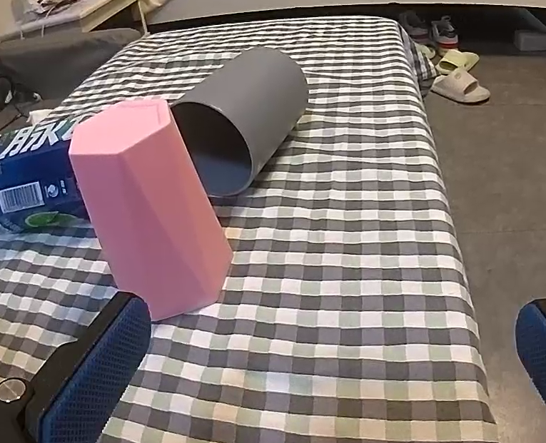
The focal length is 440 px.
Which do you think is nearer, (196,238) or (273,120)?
(196,238)

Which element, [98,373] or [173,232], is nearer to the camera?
[98,373]

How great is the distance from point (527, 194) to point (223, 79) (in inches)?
37.27

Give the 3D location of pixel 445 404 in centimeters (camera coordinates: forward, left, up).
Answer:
(16.2, -6.8, -7.8)

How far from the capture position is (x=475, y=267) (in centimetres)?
82.9

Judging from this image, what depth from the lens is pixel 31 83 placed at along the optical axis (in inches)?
40.83

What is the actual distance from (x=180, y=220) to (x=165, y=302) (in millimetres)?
46

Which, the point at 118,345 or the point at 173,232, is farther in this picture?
the point at 173,232

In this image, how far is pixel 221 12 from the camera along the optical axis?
158.7cm

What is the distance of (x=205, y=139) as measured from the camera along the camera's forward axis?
0.32m

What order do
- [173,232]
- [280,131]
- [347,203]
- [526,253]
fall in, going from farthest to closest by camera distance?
[526,253] > [280,131] > [347,203] > [173,232]

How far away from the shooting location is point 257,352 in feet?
0.65

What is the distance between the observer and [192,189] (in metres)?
0.20

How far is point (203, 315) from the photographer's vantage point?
0.22 m

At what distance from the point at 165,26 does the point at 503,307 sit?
1.62 metres

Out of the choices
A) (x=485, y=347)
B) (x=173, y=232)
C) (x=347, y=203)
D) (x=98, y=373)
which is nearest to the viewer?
(x=98, y=373)

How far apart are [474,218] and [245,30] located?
670 millimetres

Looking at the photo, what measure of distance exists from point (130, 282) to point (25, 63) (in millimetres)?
1104

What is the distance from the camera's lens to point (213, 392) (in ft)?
0.61

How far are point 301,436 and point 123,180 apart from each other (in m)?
0.13

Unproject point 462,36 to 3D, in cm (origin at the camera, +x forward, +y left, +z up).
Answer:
(168.4, -82.4, 80.8)

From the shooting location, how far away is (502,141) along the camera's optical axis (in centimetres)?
112.5

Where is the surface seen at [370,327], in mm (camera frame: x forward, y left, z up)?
(198, -44, -50)
